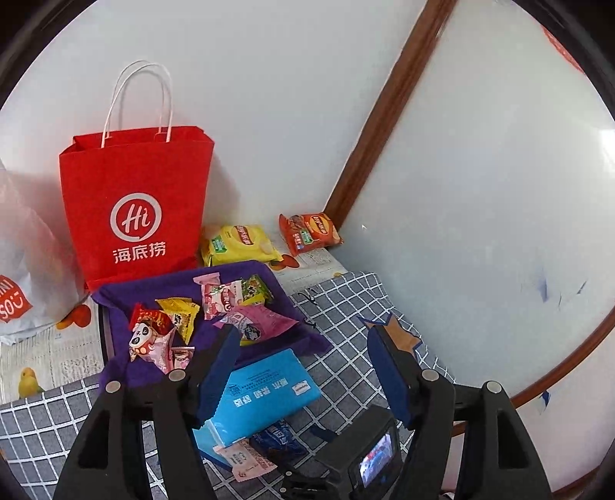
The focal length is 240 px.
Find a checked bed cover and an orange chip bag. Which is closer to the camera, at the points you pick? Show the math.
Checked bed cover: at (346, 300), depth ≈ 54.3 cm
Orange chip bag: at (311, 233), depth ≈ 64.9 cm
Compare the depths: 54.3 < 64.9
Closer to the camera: checked bed cover
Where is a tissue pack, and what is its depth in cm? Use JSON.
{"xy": [265, 392], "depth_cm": 26.9}
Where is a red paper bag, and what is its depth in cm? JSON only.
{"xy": [135, 208], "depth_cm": 27.0}
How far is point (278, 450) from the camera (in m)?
0.246
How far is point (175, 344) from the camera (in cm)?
32.1
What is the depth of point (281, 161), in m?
0.515
